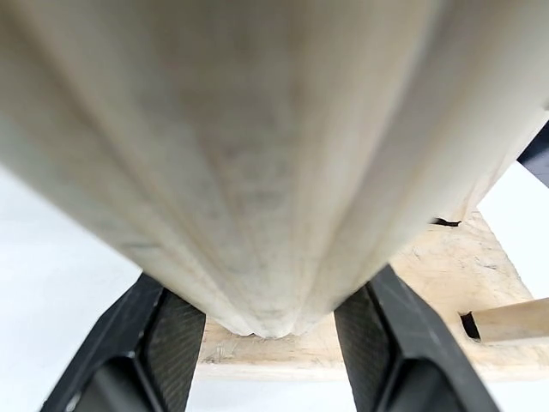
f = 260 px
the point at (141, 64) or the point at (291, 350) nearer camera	the point at (141, 64)
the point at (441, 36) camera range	3 cm
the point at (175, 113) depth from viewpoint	4 cm
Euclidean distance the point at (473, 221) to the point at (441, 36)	22 cm
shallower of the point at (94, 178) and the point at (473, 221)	the point at (94, 178)
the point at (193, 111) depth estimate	3 cm
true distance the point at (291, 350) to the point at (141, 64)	11 cm
